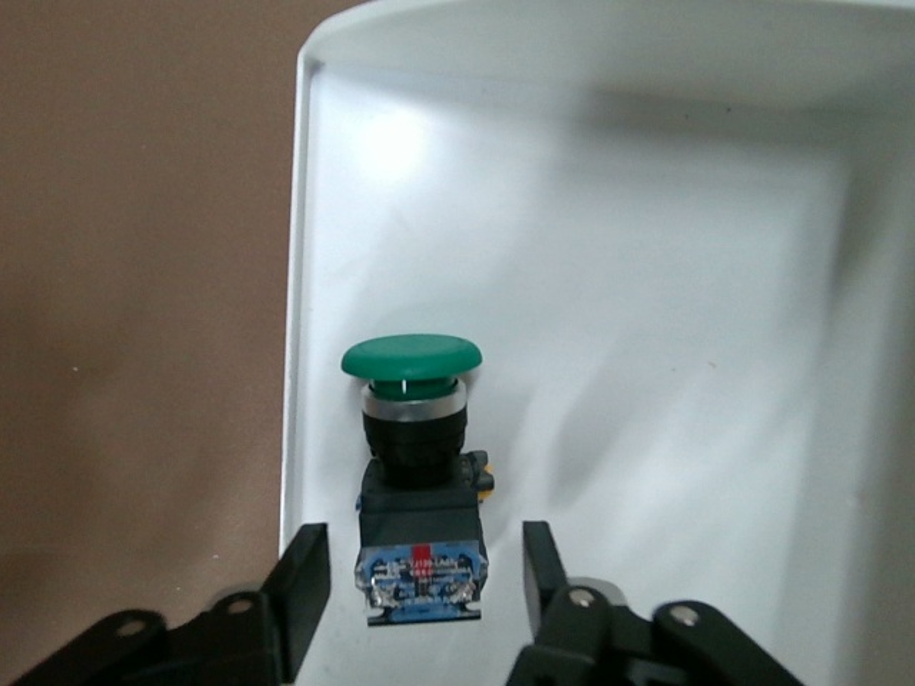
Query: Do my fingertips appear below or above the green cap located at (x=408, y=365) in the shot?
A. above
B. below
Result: B
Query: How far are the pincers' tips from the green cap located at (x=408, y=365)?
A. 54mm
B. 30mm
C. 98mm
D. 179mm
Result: A
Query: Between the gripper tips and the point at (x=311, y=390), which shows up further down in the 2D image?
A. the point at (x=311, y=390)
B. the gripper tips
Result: B
